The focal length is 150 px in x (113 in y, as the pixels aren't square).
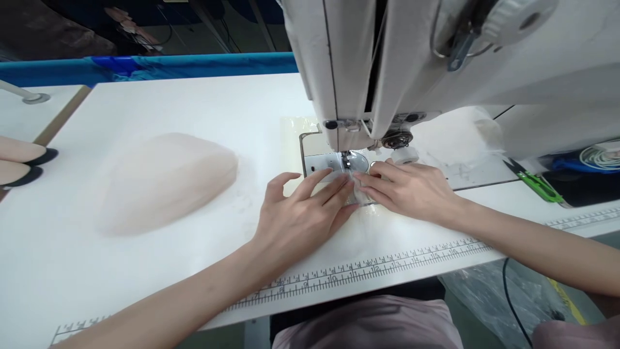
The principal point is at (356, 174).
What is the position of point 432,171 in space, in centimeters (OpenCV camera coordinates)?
(9.1, -0.5, 18.4)

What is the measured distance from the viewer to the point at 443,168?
0.830 ft

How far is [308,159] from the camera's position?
0.248m

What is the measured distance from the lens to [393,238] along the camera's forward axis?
0.199 meters

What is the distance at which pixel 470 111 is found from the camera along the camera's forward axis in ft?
0.987

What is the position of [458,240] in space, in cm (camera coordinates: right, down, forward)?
(13.5, 11.5, 20.4)

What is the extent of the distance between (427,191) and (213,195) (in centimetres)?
26.8

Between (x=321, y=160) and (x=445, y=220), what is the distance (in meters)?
0.200

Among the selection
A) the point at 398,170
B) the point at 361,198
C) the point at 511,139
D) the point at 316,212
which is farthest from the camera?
the point at 511,139

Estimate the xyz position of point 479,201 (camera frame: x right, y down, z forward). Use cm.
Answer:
(17.9, 5.0, 22.3)

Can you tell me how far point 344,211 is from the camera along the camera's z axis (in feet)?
0.637

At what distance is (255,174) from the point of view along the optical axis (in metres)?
0.235

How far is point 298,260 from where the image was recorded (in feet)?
0.515

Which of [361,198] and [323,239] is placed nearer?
[323,239]

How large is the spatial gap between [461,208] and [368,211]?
11.0 cm

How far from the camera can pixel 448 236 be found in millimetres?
206

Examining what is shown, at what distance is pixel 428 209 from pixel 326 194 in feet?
0.393

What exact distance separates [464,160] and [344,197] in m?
0.221

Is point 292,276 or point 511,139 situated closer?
point 292,276

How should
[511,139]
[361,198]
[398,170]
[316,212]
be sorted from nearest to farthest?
[316,212] < [398,170] < [361,198] < [511,139]

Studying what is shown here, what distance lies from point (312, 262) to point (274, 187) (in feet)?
0.420

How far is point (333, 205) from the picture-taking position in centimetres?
17.7

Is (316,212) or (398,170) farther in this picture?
(398,170)
